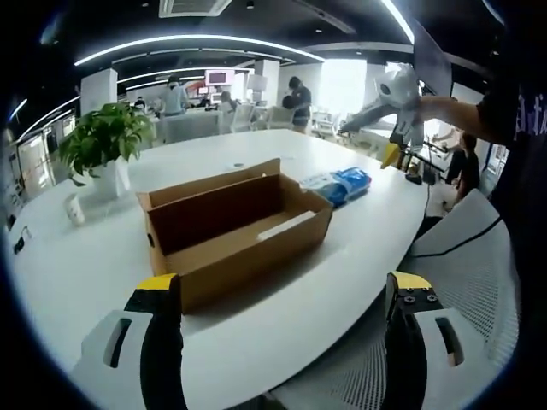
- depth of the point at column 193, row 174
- 57.2 centimetres
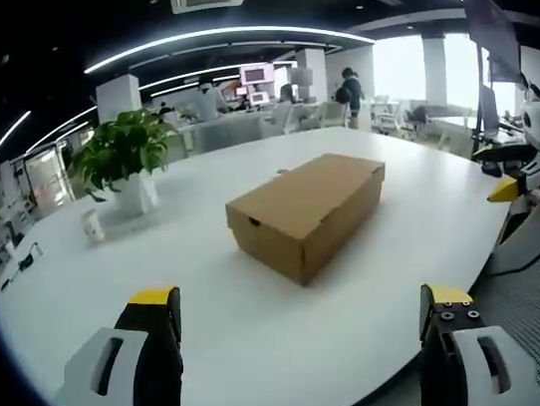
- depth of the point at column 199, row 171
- 84.6 centimetres
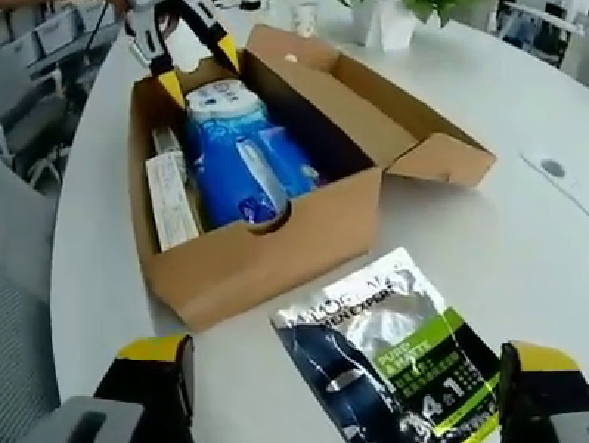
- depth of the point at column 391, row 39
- 55.6 centimetres
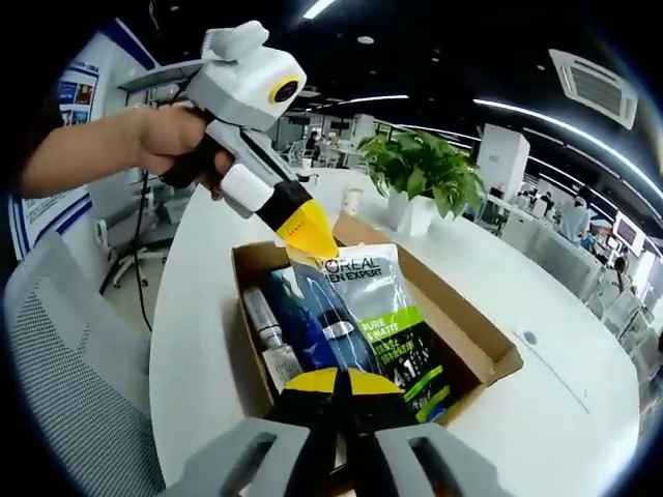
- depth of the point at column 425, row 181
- 46.1 centimetres
